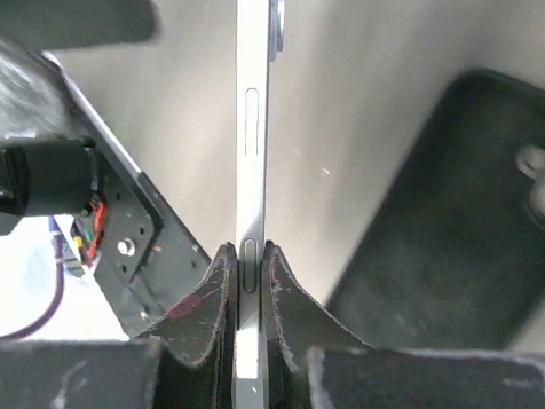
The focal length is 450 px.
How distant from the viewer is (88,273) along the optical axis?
0.397 meters

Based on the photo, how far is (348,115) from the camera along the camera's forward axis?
0.745ft

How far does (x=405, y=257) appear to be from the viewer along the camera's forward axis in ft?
0.696

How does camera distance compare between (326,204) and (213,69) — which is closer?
(326,204)

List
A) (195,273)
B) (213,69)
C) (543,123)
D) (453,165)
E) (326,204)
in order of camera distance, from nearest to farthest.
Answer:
(543,123) → (453,165) → (326,204) → (213,69) → (195,273)

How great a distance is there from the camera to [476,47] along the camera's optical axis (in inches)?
7.32

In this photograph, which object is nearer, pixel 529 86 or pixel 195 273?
pixel 529 86

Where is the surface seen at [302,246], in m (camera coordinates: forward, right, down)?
(0.251, 0.017, 0.023)

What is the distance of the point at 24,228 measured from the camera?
48.8 centimetres

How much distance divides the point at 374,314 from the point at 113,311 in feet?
0.770

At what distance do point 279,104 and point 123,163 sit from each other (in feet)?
0.534

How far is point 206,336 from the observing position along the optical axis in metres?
0.078

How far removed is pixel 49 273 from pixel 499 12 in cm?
44.6

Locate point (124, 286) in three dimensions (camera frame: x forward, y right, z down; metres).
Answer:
(0.356, -0.118, 0.065)

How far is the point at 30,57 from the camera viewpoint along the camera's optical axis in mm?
92

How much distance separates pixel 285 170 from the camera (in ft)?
0.837

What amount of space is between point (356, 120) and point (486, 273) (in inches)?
3.63

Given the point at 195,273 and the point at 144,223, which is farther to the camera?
the point at 144,223

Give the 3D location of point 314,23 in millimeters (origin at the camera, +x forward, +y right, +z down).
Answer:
(236, 22, -96)

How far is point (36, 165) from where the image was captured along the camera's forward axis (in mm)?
321

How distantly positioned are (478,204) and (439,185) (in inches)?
0.72

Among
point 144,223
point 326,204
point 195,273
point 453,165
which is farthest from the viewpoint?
point 144,223

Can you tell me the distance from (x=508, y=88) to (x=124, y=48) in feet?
0.933
